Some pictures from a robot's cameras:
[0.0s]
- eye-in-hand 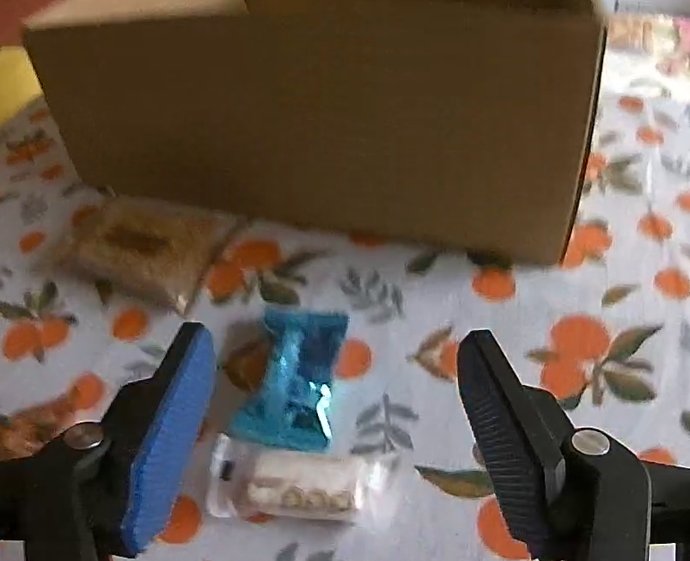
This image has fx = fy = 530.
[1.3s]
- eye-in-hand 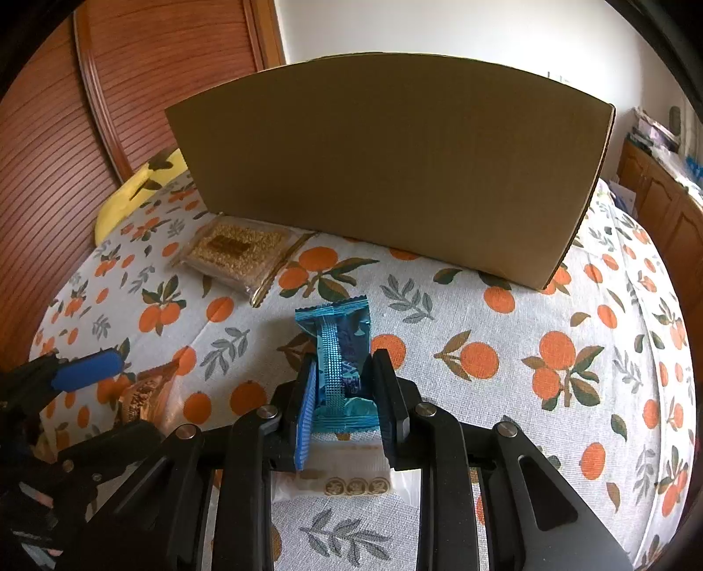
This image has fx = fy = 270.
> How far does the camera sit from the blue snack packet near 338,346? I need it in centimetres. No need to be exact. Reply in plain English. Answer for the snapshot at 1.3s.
12 cm from the camera.
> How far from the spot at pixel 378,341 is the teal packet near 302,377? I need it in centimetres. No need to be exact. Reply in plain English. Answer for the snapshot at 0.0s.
That's roughly 4 cm.
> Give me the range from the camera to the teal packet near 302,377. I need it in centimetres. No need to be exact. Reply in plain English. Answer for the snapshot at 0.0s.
Somewhere near 21 cm.
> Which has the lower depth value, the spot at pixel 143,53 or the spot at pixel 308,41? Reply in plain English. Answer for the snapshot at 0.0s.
The spot at pixel 308,41, it seems.
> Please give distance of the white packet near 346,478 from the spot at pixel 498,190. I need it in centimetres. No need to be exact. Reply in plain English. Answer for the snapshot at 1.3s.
They're about 14 cm apart.
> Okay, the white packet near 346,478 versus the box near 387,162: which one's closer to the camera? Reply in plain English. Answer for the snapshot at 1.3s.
The white packet is nearer.
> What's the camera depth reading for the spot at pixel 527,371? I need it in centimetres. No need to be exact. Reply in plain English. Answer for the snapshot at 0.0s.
It's about 21 cm away.
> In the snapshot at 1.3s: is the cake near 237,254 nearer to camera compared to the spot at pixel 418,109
no
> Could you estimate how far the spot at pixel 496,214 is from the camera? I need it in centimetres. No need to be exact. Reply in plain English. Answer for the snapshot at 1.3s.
Its depth is about 12 cm.
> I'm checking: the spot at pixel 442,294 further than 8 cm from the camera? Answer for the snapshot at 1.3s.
yes
